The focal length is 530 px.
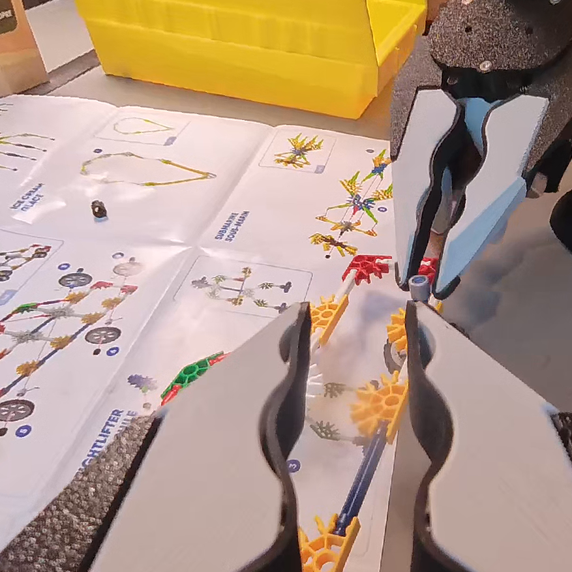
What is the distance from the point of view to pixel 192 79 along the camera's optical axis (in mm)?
558

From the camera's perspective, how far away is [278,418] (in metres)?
0.097

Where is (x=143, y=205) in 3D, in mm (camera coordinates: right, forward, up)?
(-94, 404, 51)

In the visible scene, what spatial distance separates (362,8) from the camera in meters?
0.444

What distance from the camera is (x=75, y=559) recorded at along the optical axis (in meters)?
0.070

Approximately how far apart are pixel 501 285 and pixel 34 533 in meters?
0.304

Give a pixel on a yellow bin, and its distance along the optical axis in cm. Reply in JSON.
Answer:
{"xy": [244, 11], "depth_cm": 48.8}

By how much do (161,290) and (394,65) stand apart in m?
0.333

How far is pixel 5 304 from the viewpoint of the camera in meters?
0.327

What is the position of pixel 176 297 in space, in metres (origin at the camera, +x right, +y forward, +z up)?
(-0.060, 0.325, -0.011)

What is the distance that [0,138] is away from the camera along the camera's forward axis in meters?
0.481

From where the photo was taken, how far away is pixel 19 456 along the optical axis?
245mm

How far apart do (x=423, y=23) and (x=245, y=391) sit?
60.5 centimetres

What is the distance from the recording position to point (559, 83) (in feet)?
0.793
